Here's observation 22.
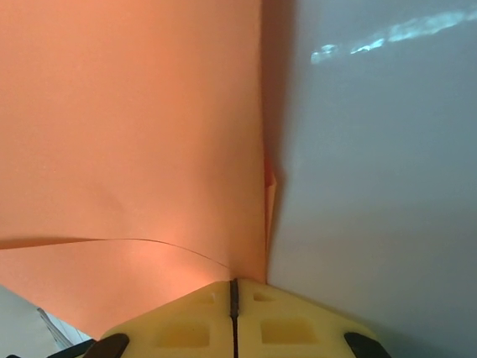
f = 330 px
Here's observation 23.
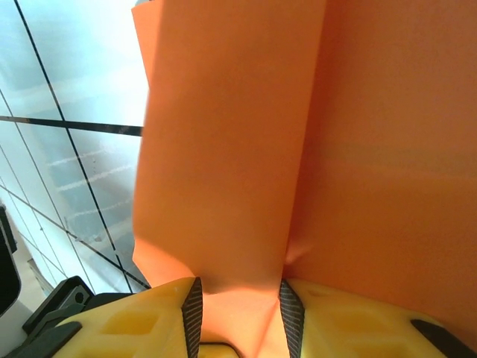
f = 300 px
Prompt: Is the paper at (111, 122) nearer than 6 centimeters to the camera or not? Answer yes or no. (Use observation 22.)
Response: no

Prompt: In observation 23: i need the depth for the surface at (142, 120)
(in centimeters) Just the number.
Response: 11

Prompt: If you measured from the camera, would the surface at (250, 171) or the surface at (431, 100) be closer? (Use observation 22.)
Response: surface at (431, 100)

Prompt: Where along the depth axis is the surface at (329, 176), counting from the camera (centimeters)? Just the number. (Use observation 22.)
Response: 6

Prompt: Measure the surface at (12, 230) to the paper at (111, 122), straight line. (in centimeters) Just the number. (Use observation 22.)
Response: 7

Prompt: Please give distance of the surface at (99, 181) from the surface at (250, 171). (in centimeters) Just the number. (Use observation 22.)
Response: 7

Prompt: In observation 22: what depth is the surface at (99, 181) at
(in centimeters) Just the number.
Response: 12

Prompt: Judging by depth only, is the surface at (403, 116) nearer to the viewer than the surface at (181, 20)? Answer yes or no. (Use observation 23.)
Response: yes

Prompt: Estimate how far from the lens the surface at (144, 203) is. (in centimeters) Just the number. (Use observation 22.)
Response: 11

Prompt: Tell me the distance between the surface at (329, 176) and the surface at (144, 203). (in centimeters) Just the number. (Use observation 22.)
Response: 7

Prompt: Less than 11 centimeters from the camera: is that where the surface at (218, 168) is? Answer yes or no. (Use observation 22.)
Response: yes

